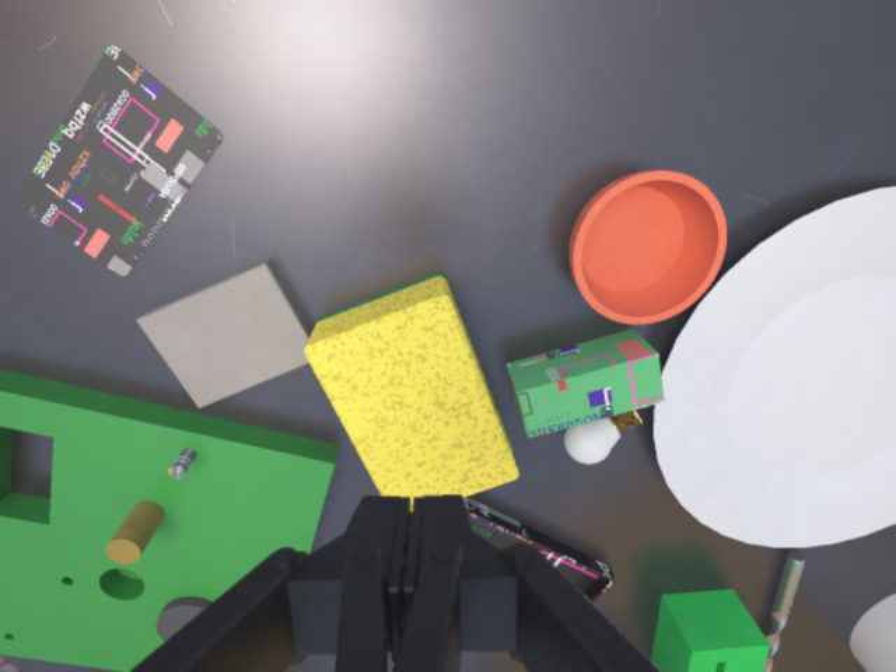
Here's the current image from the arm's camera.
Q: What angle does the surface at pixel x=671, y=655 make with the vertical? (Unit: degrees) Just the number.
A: 0
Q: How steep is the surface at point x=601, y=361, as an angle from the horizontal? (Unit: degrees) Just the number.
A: 89
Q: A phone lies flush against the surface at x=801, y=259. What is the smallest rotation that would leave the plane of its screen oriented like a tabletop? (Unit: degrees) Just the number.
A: 9
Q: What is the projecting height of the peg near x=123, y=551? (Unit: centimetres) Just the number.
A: 2.8
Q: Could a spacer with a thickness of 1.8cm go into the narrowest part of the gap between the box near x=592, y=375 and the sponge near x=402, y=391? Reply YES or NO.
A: NO.
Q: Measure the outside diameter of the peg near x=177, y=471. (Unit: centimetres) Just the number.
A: 0.8
